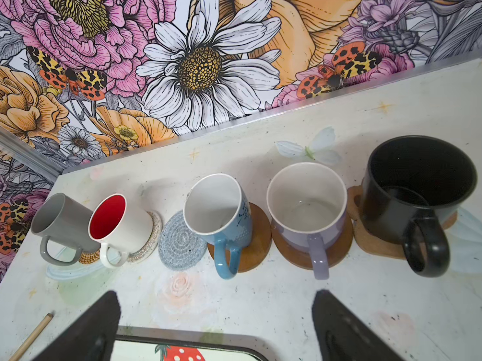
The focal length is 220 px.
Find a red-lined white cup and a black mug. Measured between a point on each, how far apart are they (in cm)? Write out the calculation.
Red-lined white cup: at (121, 224), depth ≈ 36.9 cm
Black mug: at (419, 180), depth ≈ 26.0 cm
Difference across the image ≈ 40.8 cm
Depth difference = 36.9 − 26.0 = 10.9 cm
Total distance = √(difference across the image² + depth difference²) = √(40.8² + 10.9²) = 42.2 cm
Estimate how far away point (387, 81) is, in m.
0.413
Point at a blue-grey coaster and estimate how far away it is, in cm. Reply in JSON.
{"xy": [182, 248], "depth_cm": 39.1}
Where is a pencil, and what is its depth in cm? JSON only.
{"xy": [28, 341], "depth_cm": 41.3}
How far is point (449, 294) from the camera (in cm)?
23.4
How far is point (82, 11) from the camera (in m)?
0.388
